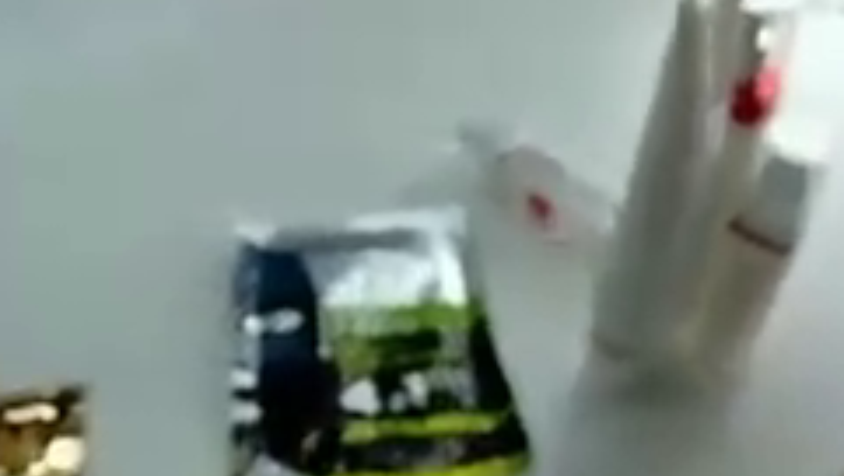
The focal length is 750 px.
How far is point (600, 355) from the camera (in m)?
0.313
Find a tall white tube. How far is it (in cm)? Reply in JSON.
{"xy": [677, 152], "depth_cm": 21.2}
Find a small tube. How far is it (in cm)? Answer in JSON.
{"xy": [527, 180], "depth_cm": 37.7}
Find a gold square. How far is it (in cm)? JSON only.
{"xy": [22, 446], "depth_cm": 27.3}
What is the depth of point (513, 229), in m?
0.381
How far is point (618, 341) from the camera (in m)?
0.272
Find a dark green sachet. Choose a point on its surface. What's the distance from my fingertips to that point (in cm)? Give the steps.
Where the fingertips would meet: at (369, 466), depth: about 12.4 cm
Dark green sachet: at (386, 355), depth: about 31.3 cm
Ahead = object depth - fingertip depth = 31.3 - 12.4 = 18.9 cm
Right of the fingertips: about 0.4 cm
Down from the fingertips: about 2.5 cm
Total distance = sqrt(ahead^2 + right^2 + down^2) = sqrt(18.9^2 + 0.4^2 + 2.5^2) = 19.1 cm
